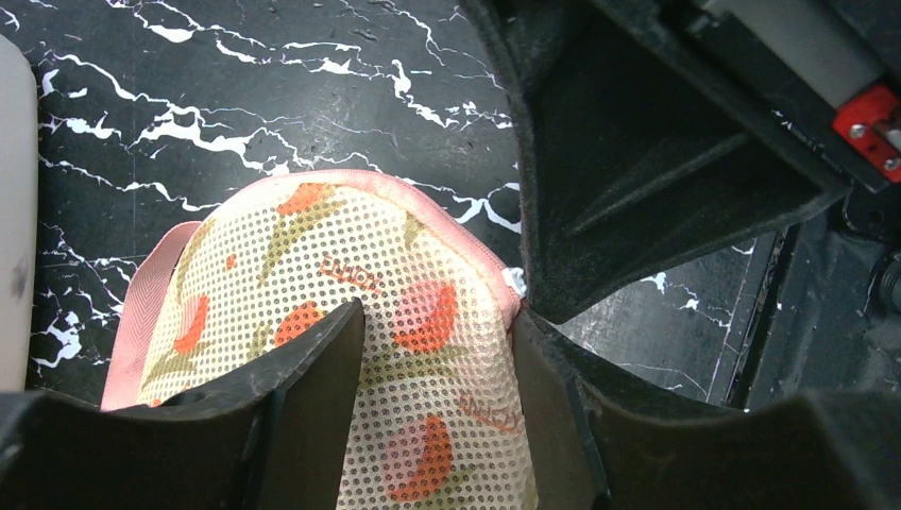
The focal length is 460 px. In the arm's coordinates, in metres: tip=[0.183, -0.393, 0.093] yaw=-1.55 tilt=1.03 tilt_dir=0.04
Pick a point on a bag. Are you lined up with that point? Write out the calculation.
Bag: at (333, 236)
Spot straight below the gripper: (436, 317)
Error right in the image ≈ -0.035 m
Error up in the image ≈ 0.027 m
Image right, in the arm's axes = (cos(yaw), sin(yaw)) = (cos(-1.55), sin(-1.55)) = (0.021, -1.000)
Image up, in the arm's axes = (-sin(yaw), cos(yaw)) = (1.000, 0.021)
Move = error right × image right + error up × image up = -0.035 × (0.021, -1.000) + 0.027 × (1.000, 0.021) = (0.026, 0.036) m
New position = tip + move = (0.183, -0.393) + (0.026, 0.036) = (0.209, -0.357) m
Distance to move = √(0.026² + 0.036²) = 0.044 m
Lined up (within 0.02 m)? 0.044 ≥ 0.02, so no
